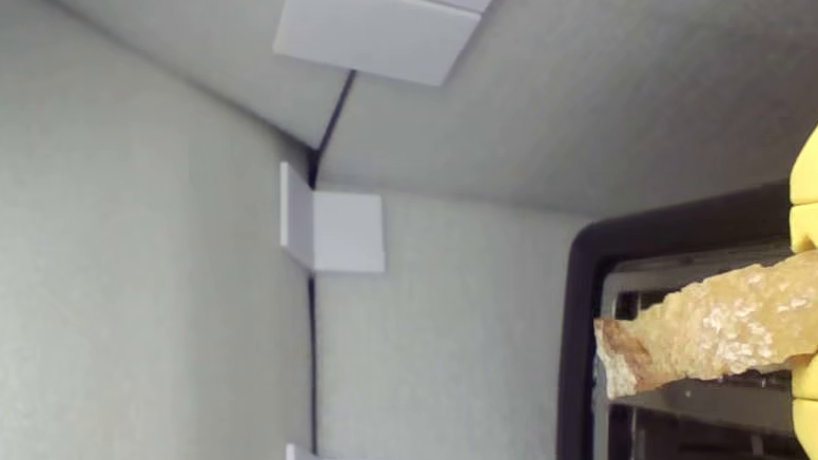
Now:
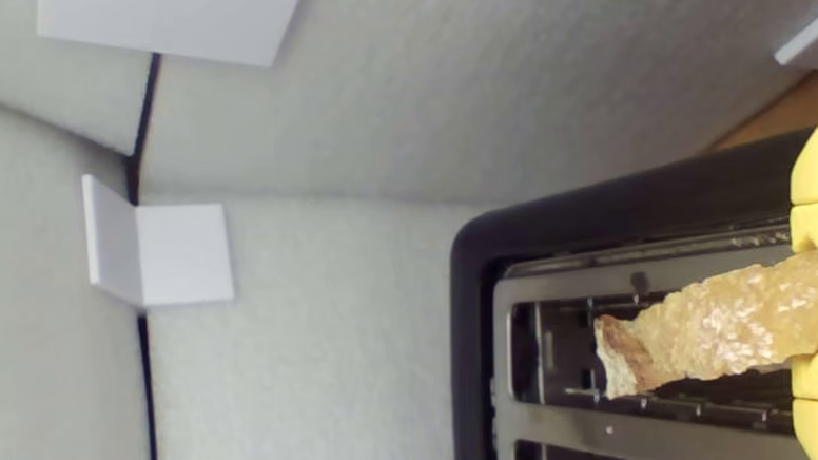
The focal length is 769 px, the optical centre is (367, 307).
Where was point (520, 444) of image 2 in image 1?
[614, 408]
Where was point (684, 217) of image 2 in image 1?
[766, 228]
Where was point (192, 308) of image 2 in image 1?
[350, 277]
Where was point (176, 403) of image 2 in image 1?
[332, 350]
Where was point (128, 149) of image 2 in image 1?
[315, 144]
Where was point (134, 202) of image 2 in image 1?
[312, 186]
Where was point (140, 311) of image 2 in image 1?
[311, 274]
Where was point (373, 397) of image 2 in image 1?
[489, 367]
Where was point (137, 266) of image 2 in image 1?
[311, 238]
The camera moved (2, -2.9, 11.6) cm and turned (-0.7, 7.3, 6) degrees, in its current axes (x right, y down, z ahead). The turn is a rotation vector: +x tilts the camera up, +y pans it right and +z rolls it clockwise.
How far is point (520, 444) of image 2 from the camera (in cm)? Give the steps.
Same point in image 1: (614, 408)
Lens distortion: small
Without the rotation = (614, 408) rotated by (0.7, -7.3, -6) degrees = (518, 375)
Parallax in y = 375 - 444 = -69 px
Pixels from centre = 375 - 307 = 68 px
Depth = (focal length · move down - pixels from centre · move ahead) / parallax = (769 · (-2.9) - 68 · 11.6) / (-69) = (-2230.1 - 788.8) / (-69) = -3018.9 / (-69) = 43.8 cm
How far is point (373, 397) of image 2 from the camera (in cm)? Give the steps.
Same point in image 1: (489, 367)
Lens distortion: small
Without the rotation = (489, 367) rotated by (0.7, -7.3, -6) degrees = (395, 349)
Parallax in y = 349 - 397 = -48 px
Pixels from centre = 349 - 307 = 42 px
Depth = (focal length · move down - pixels from centre · move ahead) / parallax = (769 · (-2.9) - 42 · 11.6) / (-48) = (-2230.1 - 487.2) / (-48) = -2717.3 / (-48) = 56.6 cm
